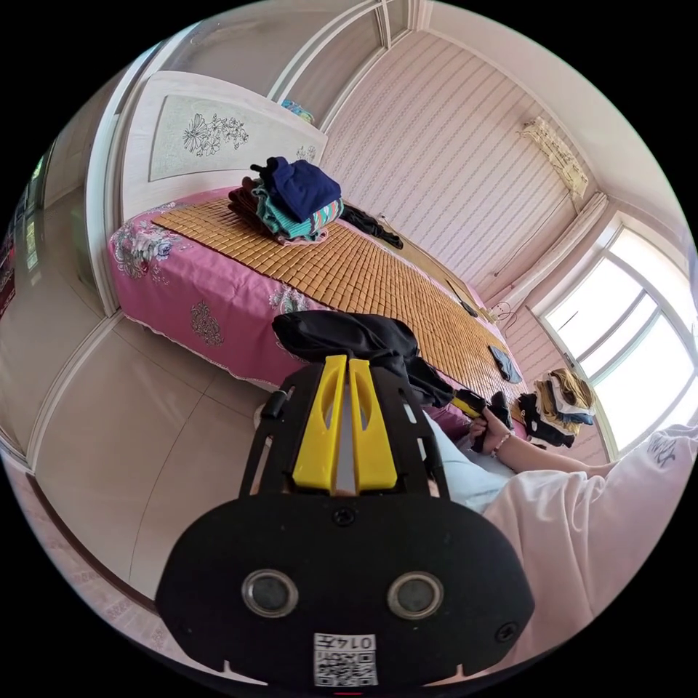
> how far is point (483, 340) from point (488, 246) in real life
A rough figure will do.
60 inches
> Point (456, 258) — depth? A rough figure will do.
78 inches
> What depth does the camera see point (186, 408) at? A rough figure will do.
22 inches
> How far does the camera sit from point (488, 246)? A rough figure will do.
70 inches
> Tell me the distance from the camera to point (177, 442). A rough figure will do.
19 inches
> What distance is point (483, 340) from the camera at? A rough figure will do.
42 inches
